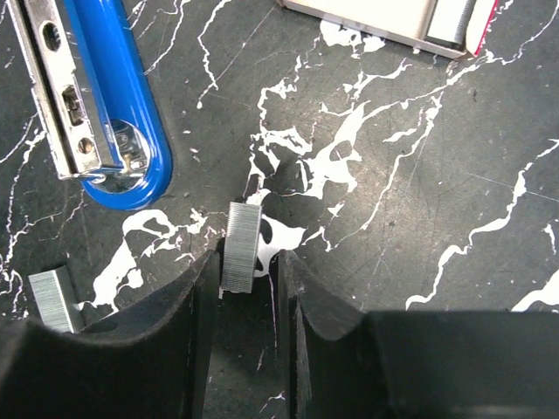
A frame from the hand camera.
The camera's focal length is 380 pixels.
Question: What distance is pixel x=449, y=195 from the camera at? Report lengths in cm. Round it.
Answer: 15 centimetres

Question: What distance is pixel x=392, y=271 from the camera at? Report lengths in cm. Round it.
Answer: 15 centimetres

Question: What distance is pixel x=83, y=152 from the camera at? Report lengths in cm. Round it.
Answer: 12 centimetres

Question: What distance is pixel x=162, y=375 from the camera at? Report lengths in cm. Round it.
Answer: 7 centimetres

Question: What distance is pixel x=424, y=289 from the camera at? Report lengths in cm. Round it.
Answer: 15 centimetres

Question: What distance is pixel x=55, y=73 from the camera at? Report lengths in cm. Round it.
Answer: 12 centimetres

